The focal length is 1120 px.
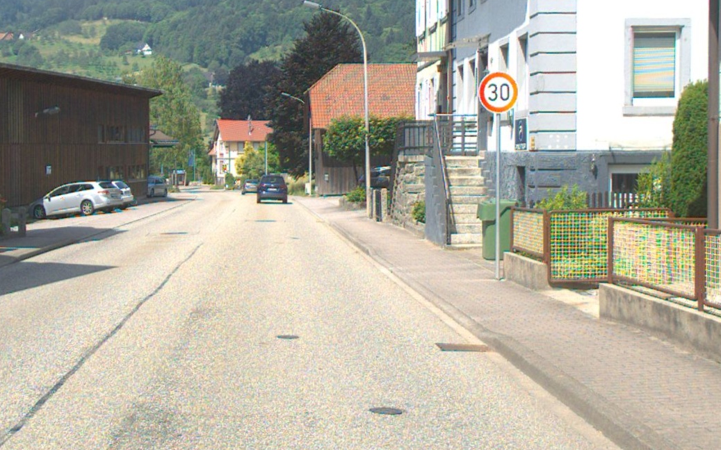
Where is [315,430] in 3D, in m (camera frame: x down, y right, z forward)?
(1.22, -0.28, 7.04)

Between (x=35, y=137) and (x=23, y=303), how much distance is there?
44.8 meters

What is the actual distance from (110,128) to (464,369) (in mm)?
61594

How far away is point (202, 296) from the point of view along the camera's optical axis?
1443 centimetres

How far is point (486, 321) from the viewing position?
1229cm

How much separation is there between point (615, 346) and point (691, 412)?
8.72 feet

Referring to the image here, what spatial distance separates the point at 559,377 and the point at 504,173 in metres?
15.5

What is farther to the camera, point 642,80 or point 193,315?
point 642,80

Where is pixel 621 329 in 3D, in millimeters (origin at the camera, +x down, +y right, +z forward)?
(914, 2402, 10643)

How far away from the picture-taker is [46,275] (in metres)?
18.1

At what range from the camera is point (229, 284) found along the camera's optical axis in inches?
632

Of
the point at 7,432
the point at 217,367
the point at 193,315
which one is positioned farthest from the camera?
the point at 193,315

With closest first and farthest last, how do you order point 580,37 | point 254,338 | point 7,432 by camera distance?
1. point 7,432
2. point 254,338
3. point 580,37

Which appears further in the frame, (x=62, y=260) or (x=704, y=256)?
(x=62, y=260)

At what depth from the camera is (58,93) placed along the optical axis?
5958cm

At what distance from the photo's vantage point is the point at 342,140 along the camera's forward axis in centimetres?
4866

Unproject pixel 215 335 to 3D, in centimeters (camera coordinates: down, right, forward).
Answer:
(103, -143, 1098)

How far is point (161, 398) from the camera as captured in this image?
7.93 metres

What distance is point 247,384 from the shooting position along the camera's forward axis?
27.7ft

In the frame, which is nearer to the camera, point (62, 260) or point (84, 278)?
point (84, 278)

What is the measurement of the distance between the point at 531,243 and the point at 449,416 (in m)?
8.90

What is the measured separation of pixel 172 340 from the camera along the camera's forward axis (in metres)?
10.5

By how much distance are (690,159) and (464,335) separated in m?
5.64
